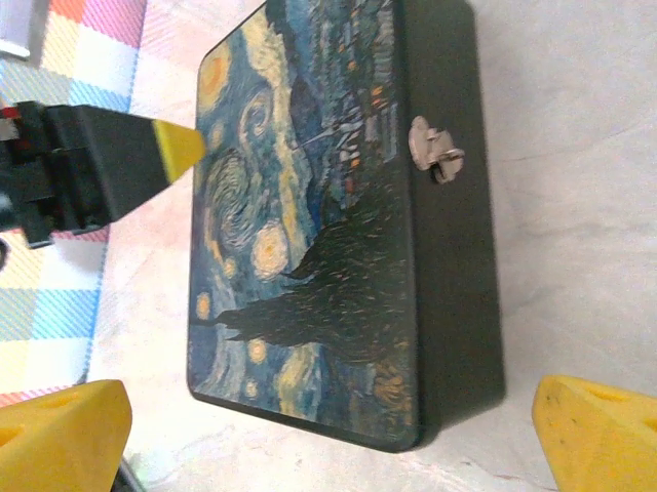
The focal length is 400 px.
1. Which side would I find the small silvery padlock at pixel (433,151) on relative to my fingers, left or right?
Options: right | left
right
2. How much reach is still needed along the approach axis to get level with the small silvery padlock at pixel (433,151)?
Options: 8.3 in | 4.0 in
4.0 in
